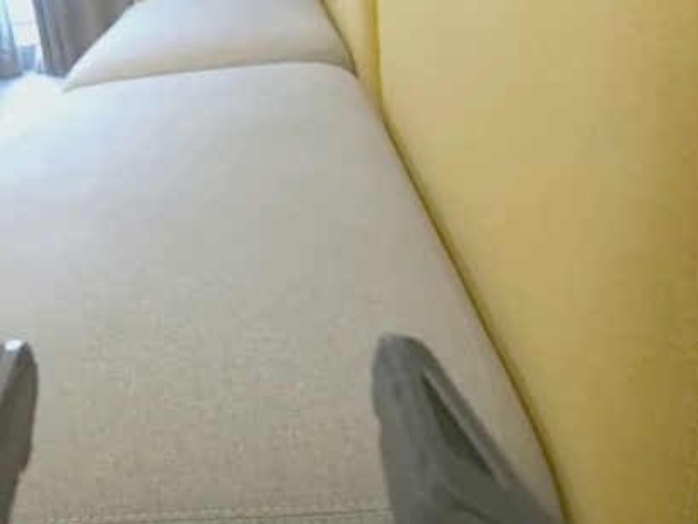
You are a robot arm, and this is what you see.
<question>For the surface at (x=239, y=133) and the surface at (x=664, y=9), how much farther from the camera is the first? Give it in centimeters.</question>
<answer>63.9 centimetres</answer>
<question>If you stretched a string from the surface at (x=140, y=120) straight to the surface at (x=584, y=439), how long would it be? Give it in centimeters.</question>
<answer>80.8 centimetres</answer>
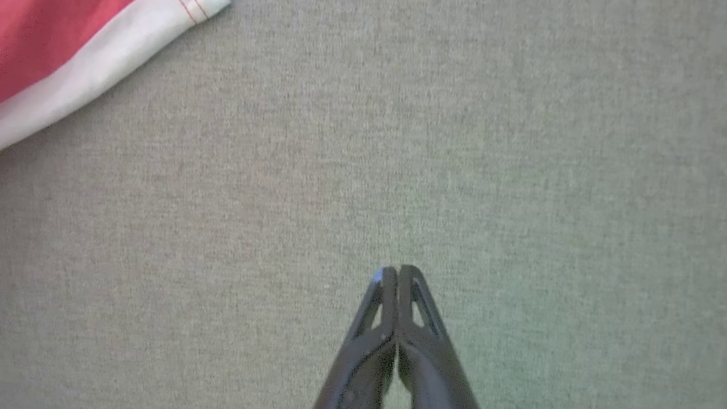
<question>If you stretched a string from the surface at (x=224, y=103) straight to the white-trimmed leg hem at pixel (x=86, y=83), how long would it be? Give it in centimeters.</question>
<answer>6.7 centimetres</answer>
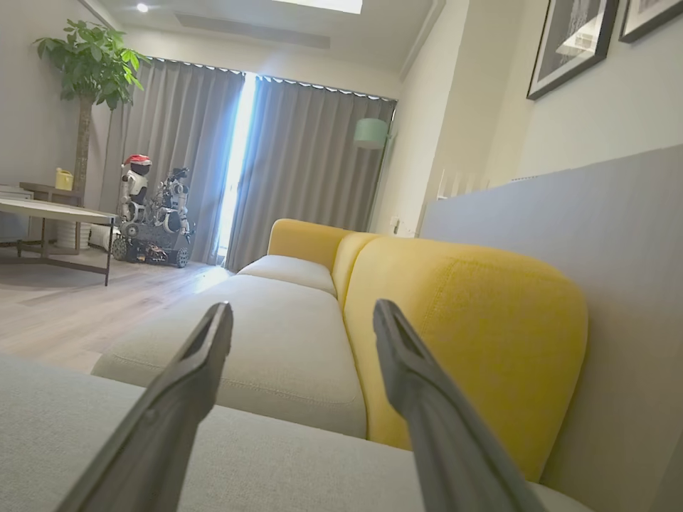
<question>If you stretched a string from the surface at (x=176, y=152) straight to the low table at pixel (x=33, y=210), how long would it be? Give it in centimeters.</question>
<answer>215.4 centimetres</answer>
